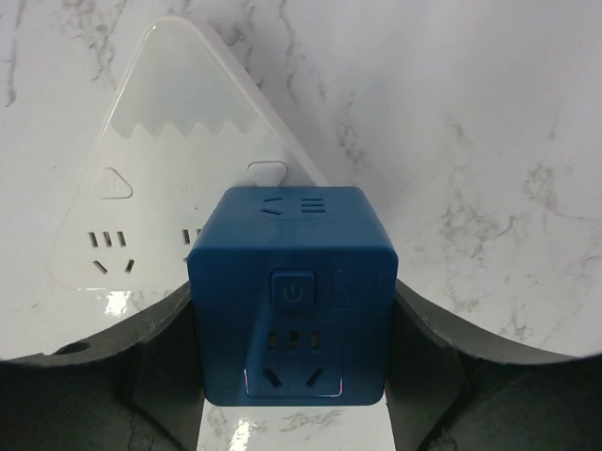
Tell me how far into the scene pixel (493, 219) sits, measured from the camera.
I'd estimate 203 millimeters.
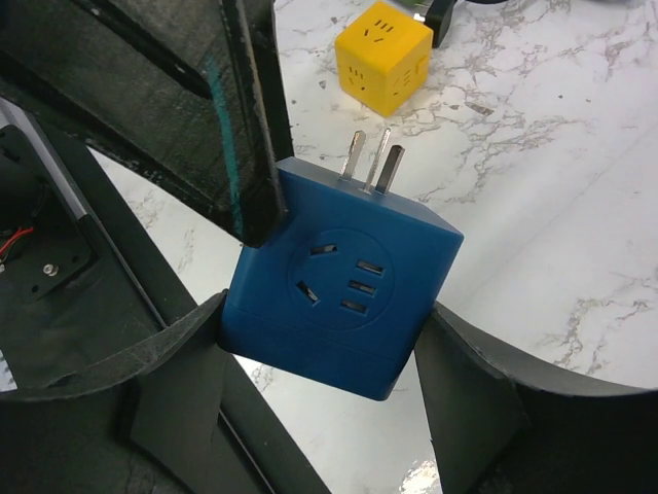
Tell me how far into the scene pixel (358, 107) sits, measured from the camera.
I'd estimate 375 millimeters.
